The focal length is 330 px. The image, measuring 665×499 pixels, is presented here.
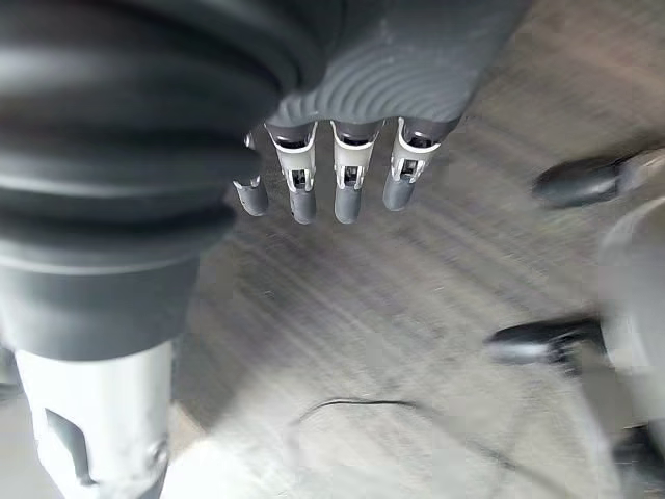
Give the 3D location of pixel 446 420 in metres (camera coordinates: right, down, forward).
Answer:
(0.280, 0.337, 0.718)

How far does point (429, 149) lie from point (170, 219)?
10.9 centimetres

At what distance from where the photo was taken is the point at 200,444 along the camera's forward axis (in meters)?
1.158

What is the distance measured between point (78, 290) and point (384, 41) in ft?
0.253

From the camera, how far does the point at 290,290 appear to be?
2.659 ft

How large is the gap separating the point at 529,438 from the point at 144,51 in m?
0.835

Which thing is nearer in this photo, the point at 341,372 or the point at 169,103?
the point at 169,103

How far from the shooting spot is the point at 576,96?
1.599ft

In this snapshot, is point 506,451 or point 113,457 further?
point 506,451

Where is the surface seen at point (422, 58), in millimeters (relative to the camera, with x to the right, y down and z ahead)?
(24, -48, 77)

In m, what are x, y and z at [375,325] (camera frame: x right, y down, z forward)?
(0.131, 0.135, 0.733)

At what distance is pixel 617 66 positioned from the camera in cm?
45.8

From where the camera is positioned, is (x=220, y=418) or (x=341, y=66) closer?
(x=341, y=66)

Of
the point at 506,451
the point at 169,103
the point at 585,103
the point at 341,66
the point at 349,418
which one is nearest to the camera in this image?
the point at 169,103

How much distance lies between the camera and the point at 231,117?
6.2cm

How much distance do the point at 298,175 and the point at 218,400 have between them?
105.3 centimetres

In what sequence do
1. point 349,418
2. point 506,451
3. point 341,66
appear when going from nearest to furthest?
point 341,66 < point 506,451 < point 349,418

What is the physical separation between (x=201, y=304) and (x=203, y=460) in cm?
61.7

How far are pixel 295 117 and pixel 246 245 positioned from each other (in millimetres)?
752

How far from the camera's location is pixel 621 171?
0.474m

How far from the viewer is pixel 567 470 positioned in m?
0.634

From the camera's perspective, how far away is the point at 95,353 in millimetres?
61

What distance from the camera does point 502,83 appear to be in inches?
20.55
